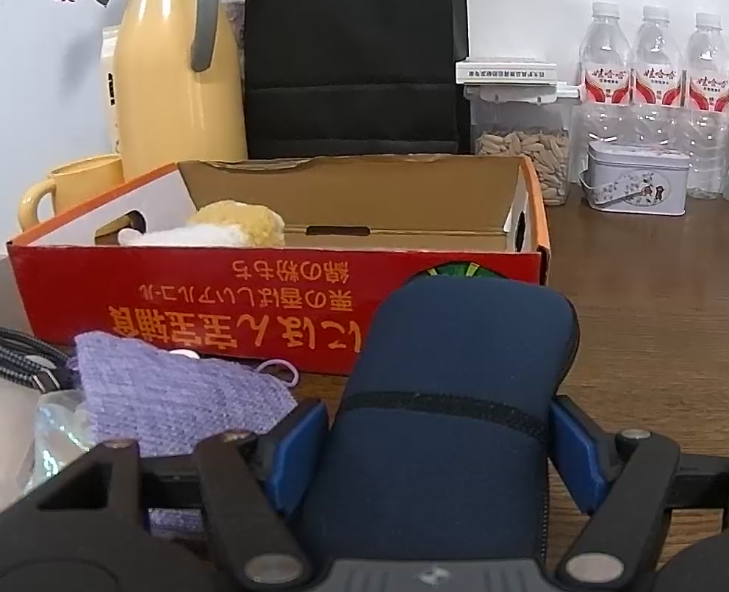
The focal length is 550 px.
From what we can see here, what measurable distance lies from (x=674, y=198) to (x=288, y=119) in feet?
1.421

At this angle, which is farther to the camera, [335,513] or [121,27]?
[121,27]

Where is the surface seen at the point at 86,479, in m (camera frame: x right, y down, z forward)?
(-0.048, 0.031, 0.081)

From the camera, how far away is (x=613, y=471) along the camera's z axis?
3.26 inches

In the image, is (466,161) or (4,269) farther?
(4,269)

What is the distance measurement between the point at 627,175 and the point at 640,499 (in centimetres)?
49.9

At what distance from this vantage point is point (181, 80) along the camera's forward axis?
1.557ft

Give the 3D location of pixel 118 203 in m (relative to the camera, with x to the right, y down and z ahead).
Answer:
(-0.203, -0.073, 0.412)

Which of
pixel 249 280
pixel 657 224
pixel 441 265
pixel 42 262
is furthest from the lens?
pixel 657 224

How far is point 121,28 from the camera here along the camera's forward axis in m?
0.476

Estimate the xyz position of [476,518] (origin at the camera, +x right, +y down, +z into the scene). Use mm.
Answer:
(21, 45, 102)

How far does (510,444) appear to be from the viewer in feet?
0.371

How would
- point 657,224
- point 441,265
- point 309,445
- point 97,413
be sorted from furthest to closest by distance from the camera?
1. point 657,224
2. point 441,265
3. point 97,413
4. point 309,445

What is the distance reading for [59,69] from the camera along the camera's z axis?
808 mm

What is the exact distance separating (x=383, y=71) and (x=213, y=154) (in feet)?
0.653

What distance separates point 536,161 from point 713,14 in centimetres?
31.6

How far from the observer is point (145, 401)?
0.173 m

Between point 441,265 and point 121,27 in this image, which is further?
point 121,27

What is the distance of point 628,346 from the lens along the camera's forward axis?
280mm

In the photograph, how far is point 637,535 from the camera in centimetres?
5.9

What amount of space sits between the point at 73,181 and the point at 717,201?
0.723 metres

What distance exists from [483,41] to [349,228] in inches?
12.48

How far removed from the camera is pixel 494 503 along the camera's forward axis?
0.104m
